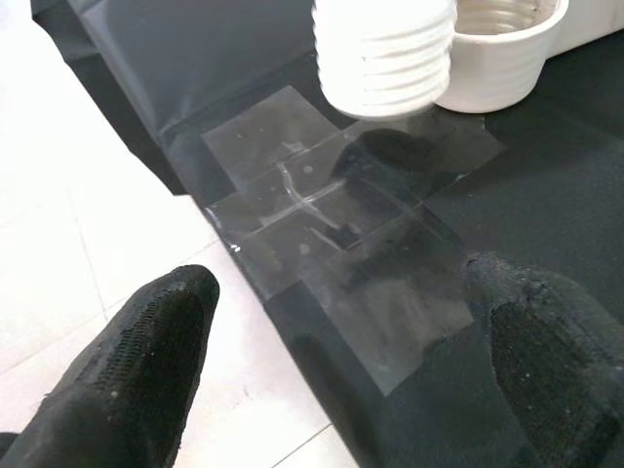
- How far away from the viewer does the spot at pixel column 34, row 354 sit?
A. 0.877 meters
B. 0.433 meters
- A
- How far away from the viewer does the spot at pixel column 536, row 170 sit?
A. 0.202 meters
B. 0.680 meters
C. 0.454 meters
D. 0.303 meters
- A
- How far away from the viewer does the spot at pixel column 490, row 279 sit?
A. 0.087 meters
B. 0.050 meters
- A
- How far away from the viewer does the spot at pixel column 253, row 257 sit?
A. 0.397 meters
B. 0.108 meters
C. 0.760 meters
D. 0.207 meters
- D
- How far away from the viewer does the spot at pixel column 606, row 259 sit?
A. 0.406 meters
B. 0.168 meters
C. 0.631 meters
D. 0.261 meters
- B
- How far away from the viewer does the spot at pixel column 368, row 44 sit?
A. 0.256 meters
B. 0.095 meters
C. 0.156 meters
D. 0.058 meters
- C
